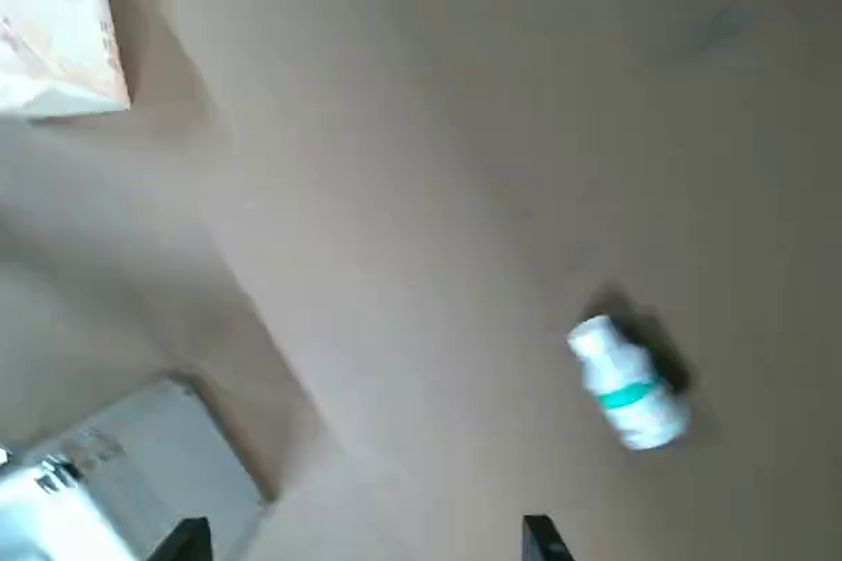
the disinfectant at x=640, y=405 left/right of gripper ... Right
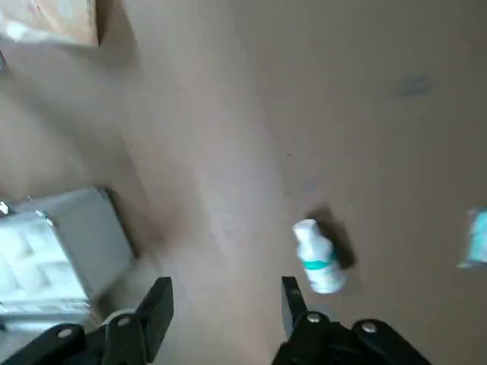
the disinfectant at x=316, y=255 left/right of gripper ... Right
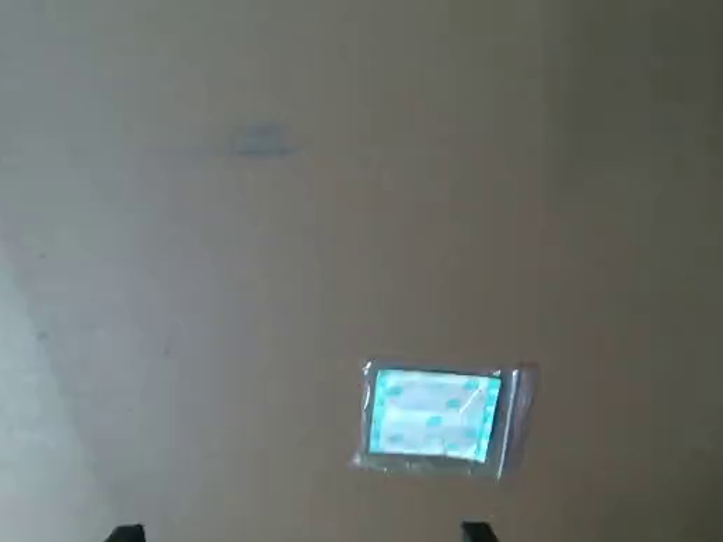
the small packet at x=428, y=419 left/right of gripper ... Right
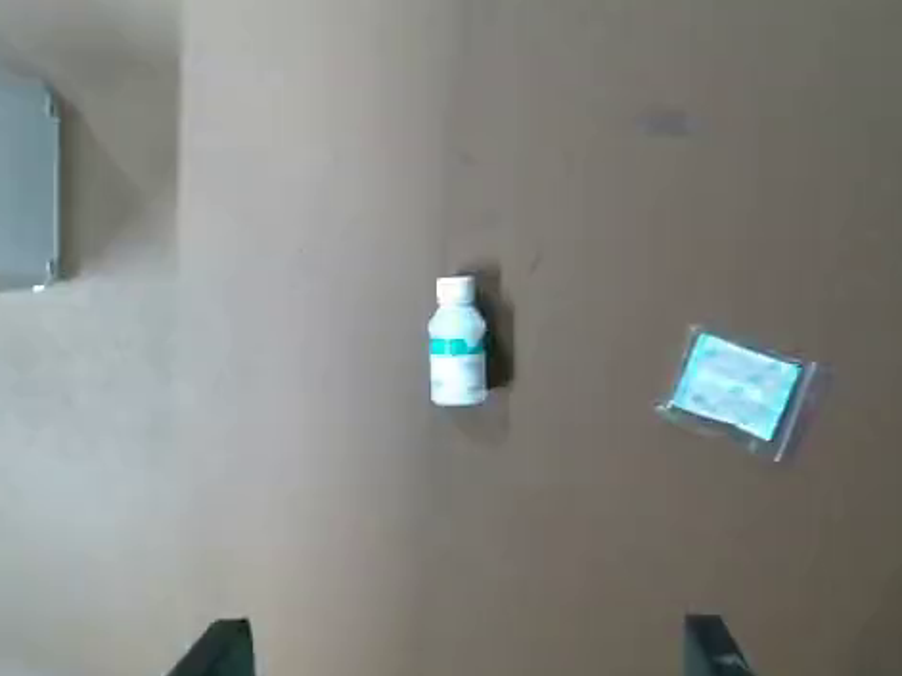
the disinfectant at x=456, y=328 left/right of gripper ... Left
